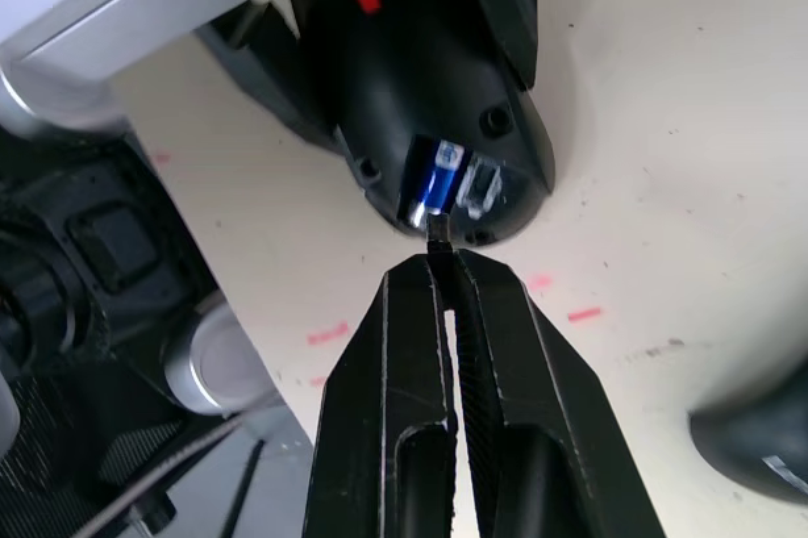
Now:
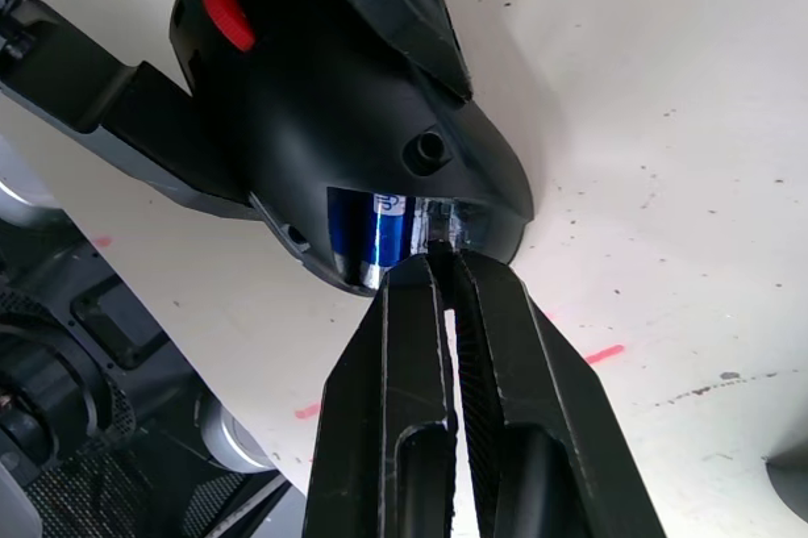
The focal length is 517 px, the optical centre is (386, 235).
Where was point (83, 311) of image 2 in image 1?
[77, 229]
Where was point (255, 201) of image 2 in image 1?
[339, 135]
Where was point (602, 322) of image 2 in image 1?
[588, 287]
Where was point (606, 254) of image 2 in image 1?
[604, 232]
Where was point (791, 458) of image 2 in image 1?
[710, 412]
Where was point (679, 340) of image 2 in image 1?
[644, 309]
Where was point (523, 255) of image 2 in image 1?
[536, 225]
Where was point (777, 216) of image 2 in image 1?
[733, 221]
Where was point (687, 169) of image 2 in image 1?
[678, 175]
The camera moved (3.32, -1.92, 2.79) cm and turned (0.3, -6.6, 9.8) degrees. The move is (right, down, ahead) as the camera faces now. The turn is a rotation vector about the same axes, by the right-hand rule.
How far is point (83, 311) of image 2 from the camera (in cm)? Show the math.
In image 1: (77, 229)
Lens distortion: small
Without the rotation = (77, 229) rotated by (-0.3, 6.6, -9.8) degrees = (156, 277)
Shift in x = 156 - 83 = 73 px
Pixels from centre = 156 - 386 = -230 px
Depth = (focal length * move right - pixels from centre * move ahead) / shift = (517 * 3.32 - (-230) * 2.79) / 73 = (1716.44 - (-641.7)) / 73 = 2358.14 / 73 = 32.3 cm
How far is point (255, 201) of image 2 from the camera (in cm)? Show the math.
In image 1: (339, 135)
Lens distortion: small
Without the rotation = (339, 135) rotated by (-0.3, 6.6, -9.8) degrees = (382, 143)
Shift in x = 382 - 255 = 127 px
Pixels from centre = 382 - 386 = -4 px
Depth = (focal length * move right - pixels from centre * move ahead) / shift = (517 * 3.32 - (-4) * 2.79) / 127 = (1716.44 - (-11.16)) / 127 = 1727.6 / 127 = 13.6 cm
